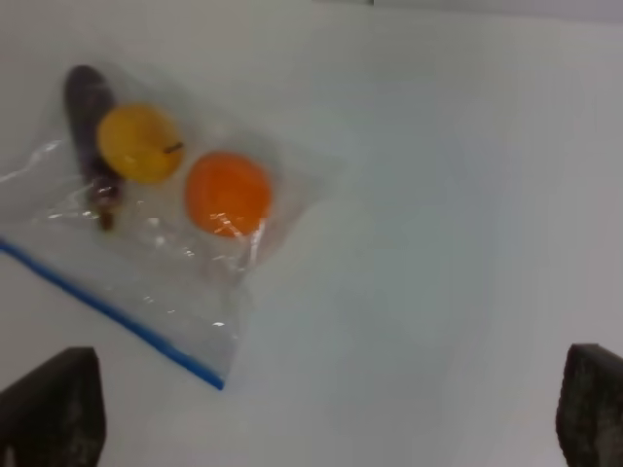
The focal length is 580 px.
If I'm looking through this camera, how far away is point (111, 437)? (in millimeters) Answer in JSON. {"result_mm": 495}
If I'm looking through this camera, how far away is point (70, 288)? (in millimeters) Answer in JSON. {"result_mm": 550}
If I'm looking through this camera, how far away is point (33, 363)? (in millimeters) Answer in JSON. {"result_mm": 528}
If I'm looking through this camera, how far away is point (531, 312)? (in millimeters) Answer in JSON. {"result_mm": 493}
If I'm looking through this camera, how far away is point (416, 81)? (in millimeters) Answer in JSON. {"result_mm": 580}
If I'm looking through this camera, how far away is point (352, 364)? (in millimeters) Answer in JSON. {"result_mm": 493}
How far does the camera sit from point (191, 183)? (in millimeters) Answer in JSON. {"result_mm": 522}
